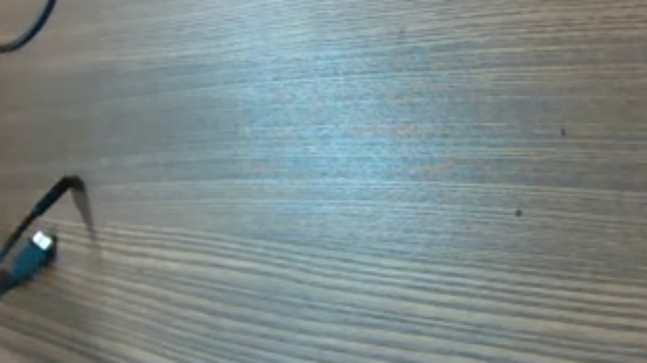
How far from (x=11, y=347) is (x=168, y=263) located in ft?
0.600

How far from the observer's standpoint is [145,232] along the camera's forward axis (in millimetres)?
497

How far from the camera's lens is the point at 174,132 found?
490 mm

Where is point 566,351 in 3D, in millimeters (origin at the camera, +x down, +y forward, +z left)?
(86, 339, -124)

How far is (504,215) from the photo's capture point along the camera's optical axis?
0.360m

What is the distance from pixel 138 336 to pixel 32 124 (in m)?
0.210

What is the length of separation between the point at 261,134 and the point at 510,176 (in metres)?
0.169

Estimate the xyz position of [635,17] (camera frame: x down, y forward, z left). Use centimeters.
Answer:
(-8.3, 33.2, -15.9)

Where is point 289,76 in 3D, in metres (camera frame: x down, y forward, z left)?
(-0.069, 0.442, 0.022)

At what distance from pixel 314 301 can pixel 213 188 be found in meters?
0.108

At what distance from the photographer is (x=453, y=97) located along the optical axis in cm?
38.0

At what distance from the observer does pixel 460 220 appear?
37.3 centimetres

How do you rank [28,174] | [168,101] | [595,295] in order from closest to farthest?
[595,295] < [168,101] < [28,174]

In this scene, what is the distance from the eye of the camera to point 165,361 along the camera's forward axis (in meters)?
0.478

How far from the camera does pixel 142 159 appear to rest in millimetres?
504

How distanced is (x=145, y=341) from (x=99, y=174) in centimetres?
13.3

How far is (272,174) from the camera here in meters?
0.443

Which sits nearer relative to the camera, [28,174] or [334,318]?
[334,318]

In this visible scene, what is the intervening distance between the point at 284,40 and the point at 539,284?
0.223m

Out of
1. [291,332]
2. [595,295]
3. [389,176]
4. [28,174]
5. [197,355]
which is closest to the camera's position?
[595,295]

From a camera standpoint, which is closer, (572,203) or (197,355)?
(572,203)

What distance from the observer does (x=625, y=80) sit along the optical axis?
333 millimetres
